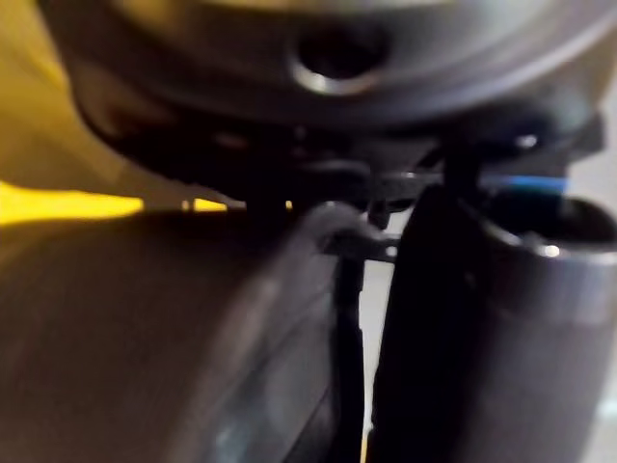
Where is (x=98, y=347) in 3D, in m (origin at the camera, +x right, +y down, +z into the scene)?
(-0.036, 0.016, 0.047)

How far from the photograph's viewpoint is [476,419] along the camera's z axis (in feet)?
0.141

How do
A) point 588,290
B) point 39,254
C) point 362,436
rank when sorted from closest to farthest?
point 588,290
point 39,254
point 362,436

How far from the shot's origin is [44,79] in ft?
0.199

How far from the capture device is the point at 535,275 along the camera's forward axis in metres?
0.036

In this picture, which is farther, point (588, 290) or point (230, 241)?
point (230, 241)

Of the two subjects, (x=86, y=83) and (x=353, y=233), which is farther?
(x=353, y=233)

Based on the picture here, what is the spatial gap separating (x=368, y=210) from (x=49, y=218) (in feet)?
0.255

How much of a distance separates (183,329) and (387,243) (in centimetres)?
4.5

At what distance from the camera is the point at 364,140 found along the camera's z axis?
0.155 ft

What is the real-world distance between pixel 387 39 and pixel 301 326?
0.054m

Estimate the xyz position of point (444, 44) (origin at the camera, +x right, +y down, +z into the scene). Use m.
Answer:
(0.016, -0.026, 0.036)

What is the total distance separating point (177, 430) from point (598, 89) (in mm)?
76

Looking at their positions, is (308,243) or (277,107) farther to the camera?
(308,243)

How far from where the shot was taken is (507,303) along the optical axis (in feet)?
0.126

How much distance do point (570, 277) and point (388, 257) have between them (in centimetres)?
3.7

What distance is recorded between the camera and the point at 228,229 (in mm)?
63

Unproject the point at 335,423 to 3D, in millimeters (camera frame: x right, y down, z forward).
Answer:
(3, 44, 71)

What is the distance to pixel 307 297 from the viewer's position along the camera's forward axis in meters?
0.065

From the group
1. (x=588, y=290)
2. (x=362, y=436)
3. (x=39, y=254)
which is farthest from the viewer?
(x=362, y=436)

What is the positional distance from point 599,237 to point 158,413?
63 mm

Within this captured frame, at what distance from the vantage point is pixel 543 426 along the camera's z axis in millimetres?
41

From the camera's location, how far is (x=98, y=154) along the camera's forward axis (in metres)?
0.076
